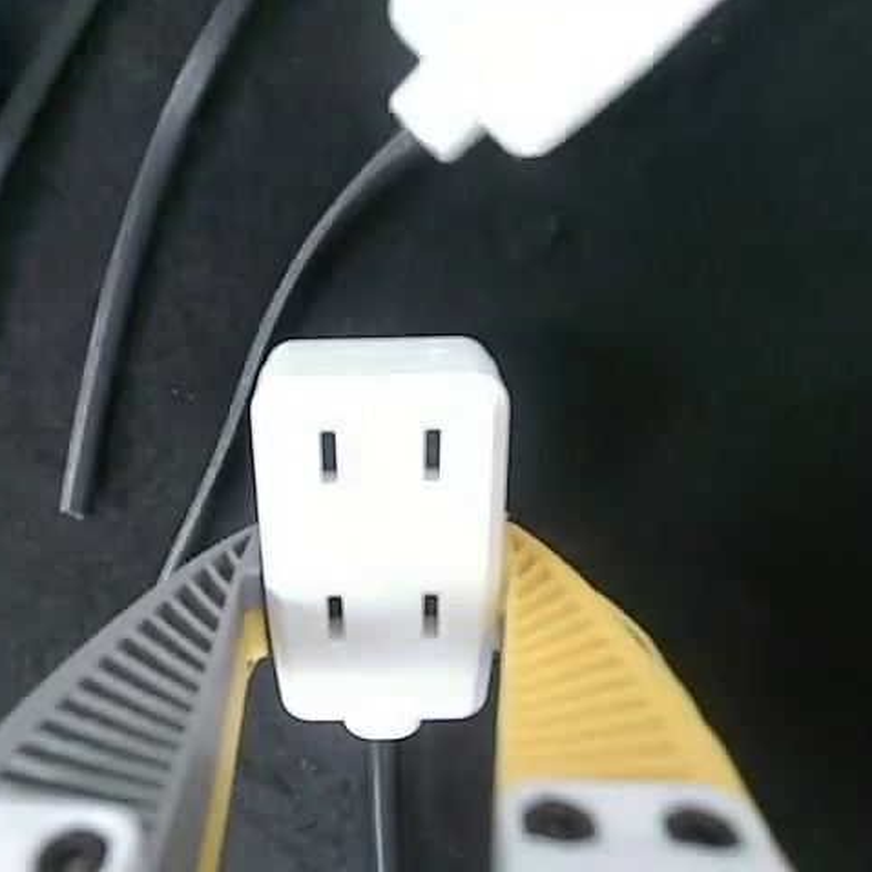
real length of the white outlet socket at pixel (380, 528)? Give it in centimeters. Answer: 5.7 centimeters
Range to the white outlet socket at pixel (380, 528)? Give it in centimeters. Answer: 10.8 centimeters
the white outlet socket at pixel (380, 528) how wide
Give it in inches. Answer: 1.2 inches
